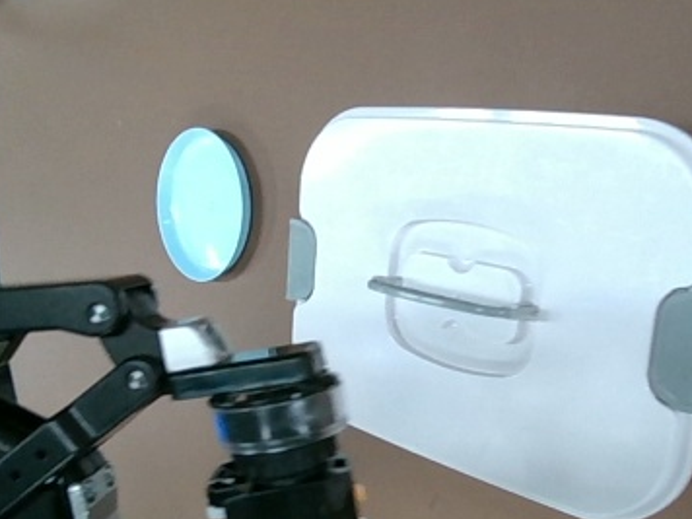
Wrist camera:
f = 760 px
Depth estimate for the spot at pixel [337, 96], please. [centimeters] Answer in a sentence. The spot at pixel [337, 96] lies at roughly 77.9 cm from the camera.
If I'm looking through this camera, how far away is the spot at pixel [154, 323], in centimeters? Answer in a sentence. Along the camera's viewing axis, the spot at pixel [154, 323] is 20.0 cm out.
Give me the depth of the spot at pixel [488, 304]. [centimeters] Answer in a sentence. Along the camera's viewing axis, the spot at pixel [488, 304] is 47.1 cm out.
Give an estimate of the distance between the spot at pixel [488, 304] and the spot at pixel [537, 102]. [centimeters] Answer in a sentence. A string stretched from the spot at pixel [488, 304] to the spot at pixel [537, 102] would measure 22.1 cm.
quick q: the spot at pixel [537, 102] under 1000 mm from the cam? yep
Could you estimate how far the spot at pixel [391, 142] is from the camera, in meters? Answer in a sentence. From where the picture was taken, the spot at pixel [391, 142] is about 0.521 m away.
